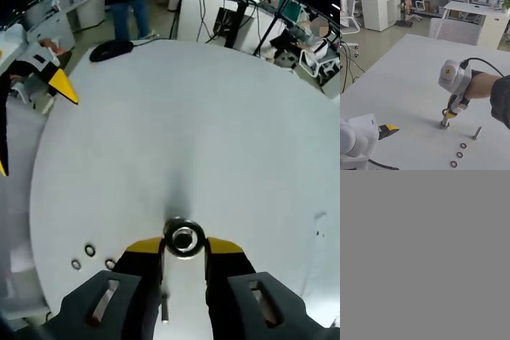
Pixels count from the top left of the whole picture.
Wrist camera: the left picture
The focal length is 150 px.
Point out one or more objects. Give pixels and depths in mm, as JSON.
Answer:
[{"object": "large washer", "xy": [184, 237], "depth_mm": 121}]

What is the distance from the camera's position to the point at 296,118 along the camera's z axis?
250 mm

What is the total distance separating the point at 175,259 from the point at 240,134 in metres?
0.219

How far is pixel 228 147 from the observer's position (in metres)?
0.222

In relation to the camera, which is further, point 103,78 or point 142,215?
point 103,78

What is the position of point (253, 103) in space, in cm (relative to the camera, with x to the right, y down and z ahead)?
(16.7, -13.6, 24.8)

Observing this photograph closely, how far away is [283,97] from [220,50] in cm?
20.7

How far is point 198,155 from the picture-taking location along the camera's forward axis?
0.217m

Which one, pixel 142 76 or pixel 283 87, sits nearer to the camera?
pixel 142 76

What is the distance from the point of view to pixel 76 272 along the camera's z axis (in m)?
0.166

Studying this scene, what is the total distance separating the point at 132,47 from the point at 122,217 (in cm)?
38.3

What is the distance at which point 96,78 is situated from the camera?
256 millimetres

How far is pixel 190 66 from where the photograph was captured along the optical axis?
266 millimetres

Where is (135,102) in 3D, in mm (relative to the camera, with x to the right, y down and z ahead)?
(-61, -117, 238)

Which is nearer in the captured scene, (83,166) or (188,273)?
(188,273)

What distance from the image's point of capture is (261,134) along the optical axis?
9.09 inches

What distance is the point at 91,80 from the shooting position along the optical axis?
0.255m
